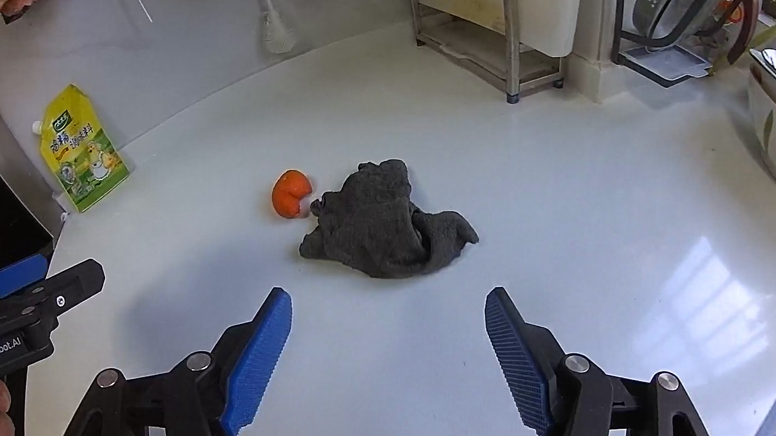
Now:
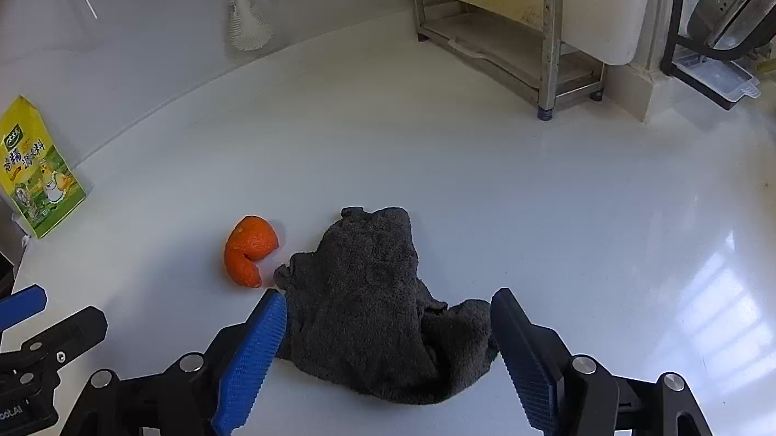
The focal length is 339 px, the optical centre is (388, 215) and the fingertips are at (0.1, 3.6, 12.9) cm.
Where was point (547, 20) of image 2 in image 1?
[507, 27]
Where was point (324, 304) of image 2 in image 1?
[347, 216]
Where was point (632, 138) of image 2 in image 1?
[587, 117]
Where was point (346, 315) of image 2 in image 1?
[363, 218]
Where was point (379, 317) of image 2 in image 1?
[384, 215]
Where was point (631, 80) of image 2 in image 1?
[584, 70]
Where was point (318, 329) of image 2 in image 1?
[343, 229]
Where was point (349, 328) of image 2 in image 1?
[365, 224]
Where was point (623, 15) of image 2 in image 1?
[558, 19]
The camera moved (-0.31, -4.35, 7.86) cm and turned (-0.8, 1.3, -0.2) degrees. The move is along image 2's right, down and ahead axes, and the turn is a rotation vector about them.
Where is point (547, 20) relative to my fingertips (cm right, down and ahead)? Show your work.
Same point in image 1: (507, 27)
Lens distortion: too large to triangulate
Depth by eye: about 18.1 cm
Right of the camera: about 10.7 cm
Down from the camera: about -13.1 cm
Offset = (right, down, depth) - fingertips = (10.7, -13.1, 18.1) - (0.1, 3.6, 12.9) = (10.6, -16.7, 5.2) cm
If I closed now, would that point be between the fingertips? no
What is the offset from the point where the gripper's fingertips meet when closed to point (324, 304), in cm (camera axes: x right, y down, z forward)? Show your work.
Same point in image 1: (347, 216)
Lens distortion: small
Corrected for the turn = (347, 216) rotated by (0.8, -1.3, 0.2) degrees = (339, 211)
Parallax in y = 211 - 304 = -93 px
Pixels from centre = 211 - 215 = -4 px
Depth = (focal length * move down - pixels from centre * move ahead) / parallax = (339 * (-4.35) - (-4) * 7.86) / (-93) = (-1474.65 - (-31.44)) / (-93) = -1443.21 / (-93) = 15.5 cm
Right of the camera: about -3.0 cm
Down from the camera: about 4.2 cm
Offset = (right, down, depth) - fingertips = (-3.0, 4.2, 15.5) - (0.1, 3.6, 12.9) = (-3.1, 0.6, 2.6) cm
If I closed now, would that point be between the fingertips? no
